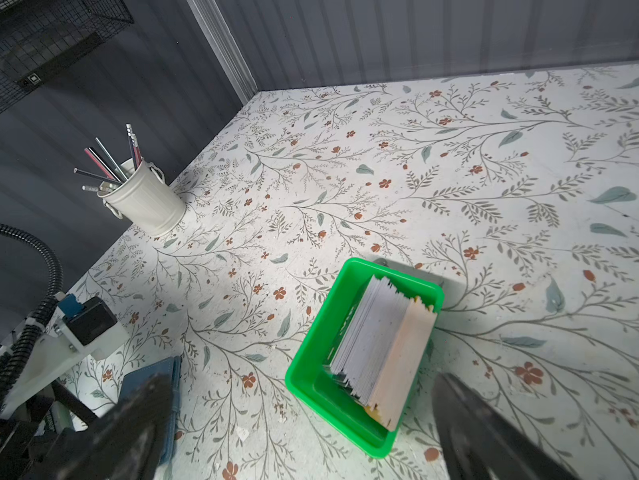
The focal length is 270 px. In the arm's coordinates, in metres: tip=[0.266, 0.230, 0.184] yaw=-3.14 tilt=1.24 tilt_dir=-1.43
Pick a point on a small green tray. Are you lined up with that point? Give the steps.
Small green tray: at (312, 385)
Where the gripper would land if lowered straight down: (371, 441)
Gap right in the picture ~ -0.051 m
Gap up in the picture ~ 0.044 m
Picture right, in the arm's axes = (cos(yaw), sin(yaw)) = (cos(-3.14), sin(-3.14)) = (-1.000, -0.002)
Picture up, in the arm's axes = (-sin(yaw), cos(yaw)) = (0.002, -1.000)
Move = gap right * picture right + gap up * picture up = -0.051 * (-1.000, -0.002) + 0.044 * (0.002, -1.000) = (0.051, -0.044) m
New position = tip + move = (0.266, 0.230) + (0.051, -0.044) = (0.317, 0.186) m
Length of the move = sqrt(0.051**2 + (-0.044)**2) = 0.067 m
Lined up (within 0.02 m)? 0.067 >= 0.02, so no
